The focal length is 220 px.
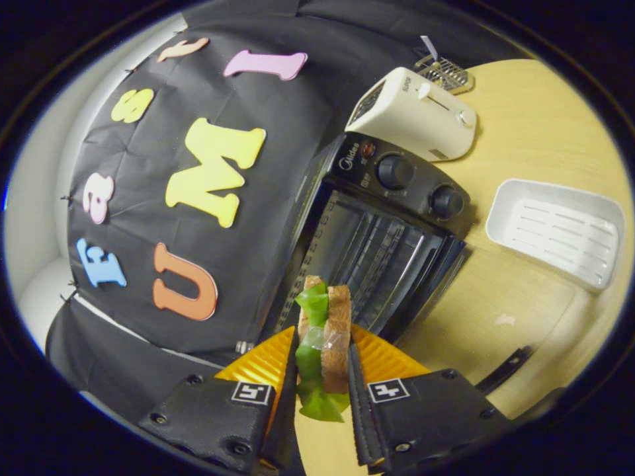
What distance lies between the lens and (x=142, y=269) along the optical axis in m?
0.64

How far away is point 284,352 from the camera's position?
0.335 feet

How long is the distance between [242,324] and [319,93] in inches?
36.96

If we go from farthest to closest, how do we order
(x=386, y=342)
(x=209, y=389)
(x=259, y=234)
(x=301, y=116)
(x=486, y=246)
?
(x=259, y=234), (x=301, y=116), (x=486, y=246), (x=386, y=342), (x=209, y=389)

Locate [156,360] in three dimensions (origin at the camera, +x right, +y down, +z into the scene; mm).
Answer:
(-652, 560, 518)

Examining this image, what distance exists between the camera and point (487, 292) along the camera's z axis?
161 millimetres

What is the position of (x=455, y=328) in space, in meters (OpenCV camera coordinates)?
(0.159, 0.116, 0.183)

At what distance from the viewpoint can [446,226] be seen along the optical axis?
0.691 ft

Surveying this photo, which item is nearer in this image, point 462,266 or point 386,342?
point 386,342

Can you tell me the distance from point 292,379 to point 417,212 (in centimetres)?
19.5

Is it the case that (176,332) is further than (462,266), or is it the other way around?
(176,332)

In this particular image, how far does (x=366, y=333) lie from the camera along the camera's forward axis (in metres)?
0.12

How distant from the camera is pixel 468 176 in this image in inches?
9.29

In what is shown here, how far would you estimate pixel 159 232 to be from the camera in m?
0.62

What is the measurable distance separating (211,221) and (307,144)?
0.41m

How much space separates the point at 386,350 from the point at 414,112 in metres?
0.28

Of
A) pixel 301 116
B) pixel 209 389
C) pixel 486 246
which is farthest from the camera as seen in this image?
pixel 301 116

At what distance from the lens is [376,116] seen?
24.2cm

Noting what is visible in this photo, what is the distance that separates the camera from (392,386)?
59mm

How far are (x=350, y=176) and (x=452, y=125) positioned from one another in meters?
0.19

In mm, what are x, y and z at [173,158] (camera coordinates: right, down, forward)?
(-489, -314, 551)

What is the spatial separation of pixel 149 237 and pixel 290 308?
74.6cm

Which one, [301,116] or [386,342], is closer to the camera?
[386,342]
